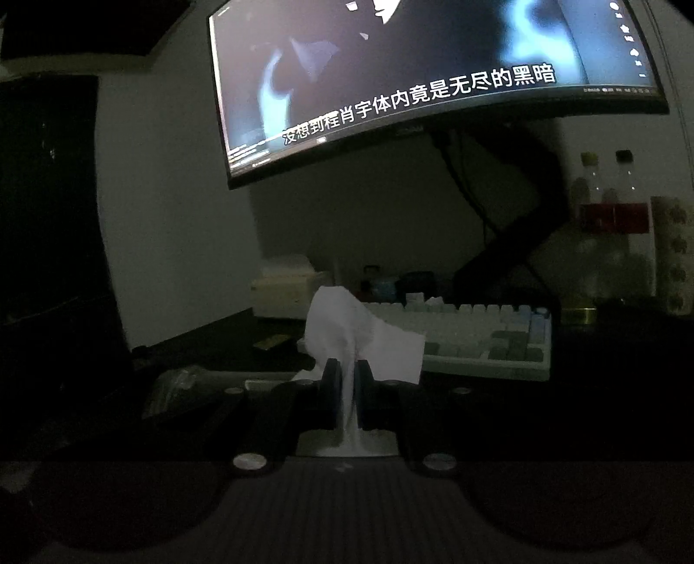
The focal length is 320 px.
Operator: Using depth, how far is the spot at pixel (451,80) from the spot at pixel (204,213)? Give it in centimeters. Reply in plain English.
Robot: 85.5 centimeters or so.
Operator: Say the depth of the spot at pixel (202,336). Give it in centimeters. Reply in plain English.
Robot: Roughly 54.5 centimeters from the viewpoint.
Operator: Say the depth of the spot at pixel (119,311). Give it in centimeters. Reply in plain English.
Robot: That's 107.3 centimeters.
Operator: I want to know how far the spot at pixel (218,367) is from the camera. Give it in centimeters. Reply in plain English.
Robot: 41.2 centimeters, roughly.
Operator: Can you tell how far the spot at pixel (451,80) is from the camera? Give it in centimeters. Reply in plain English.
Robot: The camera is 26.6 centimeters from the spot at pixel (451,80).
